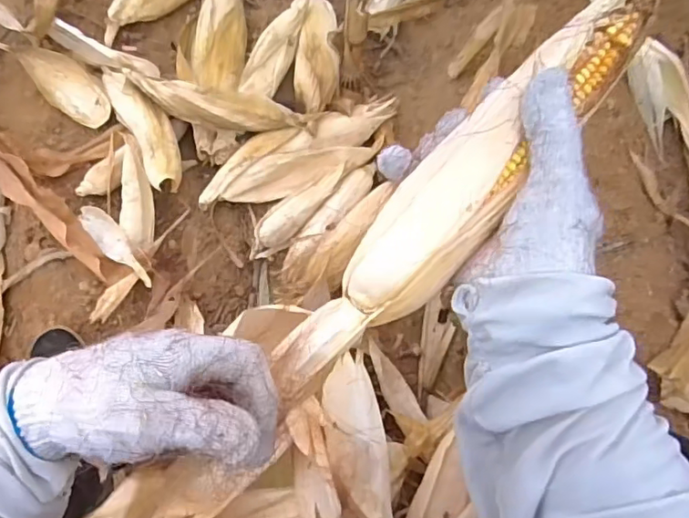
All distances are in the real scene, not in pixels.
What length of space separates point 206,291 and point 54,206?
25.5cm

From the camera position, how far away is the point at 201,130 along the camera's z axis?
0.855 metres

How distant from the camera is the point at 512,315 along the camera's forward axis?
0.318 meters

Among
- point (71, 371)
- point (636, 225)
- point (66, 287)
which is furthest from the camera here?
point (636, 225)

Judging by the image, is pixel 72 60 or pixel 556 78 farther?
pixel 72 60

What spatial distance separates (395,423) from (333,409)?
12.9cm

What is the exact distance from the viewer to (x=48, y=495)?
28.3cm

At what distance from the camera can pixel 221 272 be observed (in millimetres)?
856

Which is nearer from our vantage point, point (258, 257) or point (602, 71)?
point (602, 71)

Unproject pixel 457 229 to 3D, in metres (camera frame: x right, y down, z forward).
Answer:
(0.064, -0.017, 0.338)

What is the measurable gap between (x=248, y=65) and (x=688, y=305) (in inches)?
28.79

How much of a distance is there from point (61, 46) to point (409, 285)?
32.94 inches

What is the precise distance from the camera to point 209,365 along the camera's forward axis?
0.308 meters

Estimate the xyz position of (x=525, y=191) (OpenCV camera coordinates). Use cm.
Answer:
(9.9, -3.7, 32.8)

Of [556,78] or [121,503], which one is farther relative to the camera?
[556,78]

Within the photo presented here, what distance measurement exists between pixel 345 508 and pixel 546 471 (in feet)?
1.298

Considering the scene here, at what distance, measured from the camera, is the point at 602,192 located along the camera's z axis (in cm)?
88.0

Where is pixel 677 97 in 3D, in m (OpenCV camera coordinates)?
(0.505, -0.247, 0.939)

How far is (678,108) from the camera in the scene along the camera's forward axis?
940mm

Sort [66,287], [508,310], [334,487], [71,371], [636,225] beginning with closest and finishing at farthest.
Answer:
[71,371]
[508,310]
[334,487]
[66,287]
[636,225]

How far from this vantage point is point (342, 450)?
2.117 feet

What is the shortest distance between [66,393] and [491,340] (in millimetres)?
235

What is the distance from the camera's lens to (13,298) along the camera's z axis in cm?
81.6
